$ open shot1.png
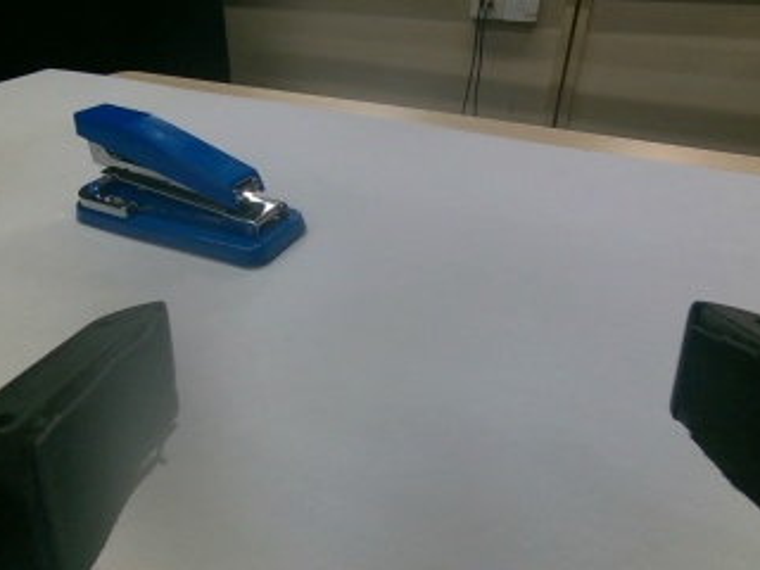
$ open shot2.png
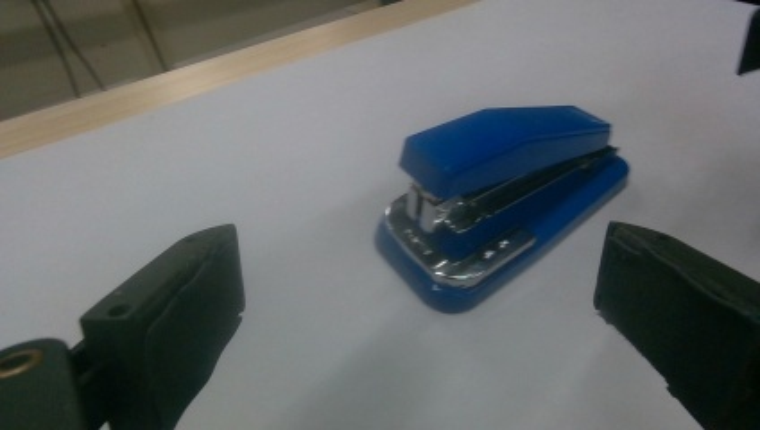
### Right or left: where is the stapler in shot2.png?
right

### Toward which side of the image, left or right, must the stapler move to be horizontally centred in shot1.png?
right

